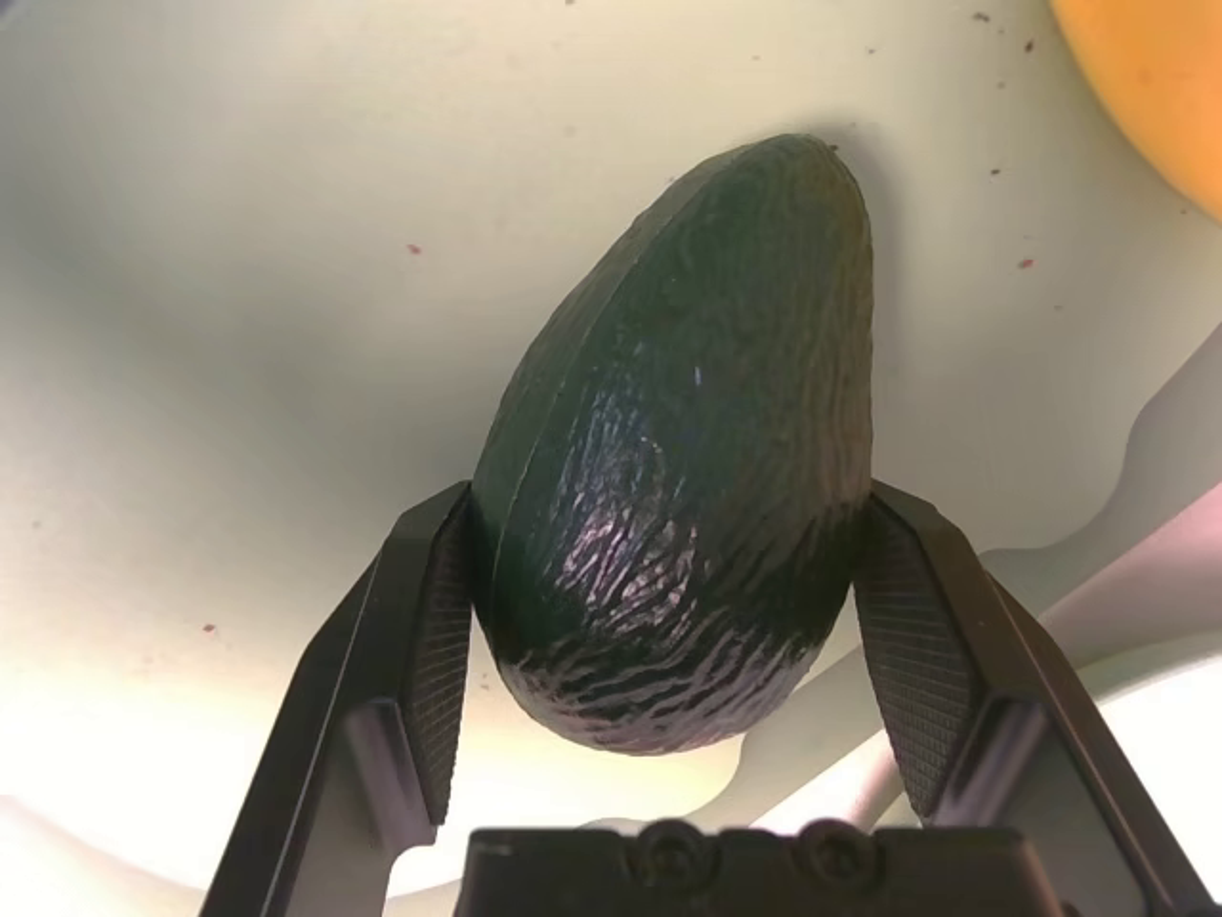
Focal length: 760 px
- For this image, determine the depth of the avocado. (Unit: centimeters) A rough figure will do. Return JSON.
- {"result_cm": 9}
- How long is the avocado in reality, in centimeters? A rough figure will do. Return JSON.
- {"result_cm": 8}
- Does the width of the avocado exceed 10 cm? Return JSON.
- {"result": false}
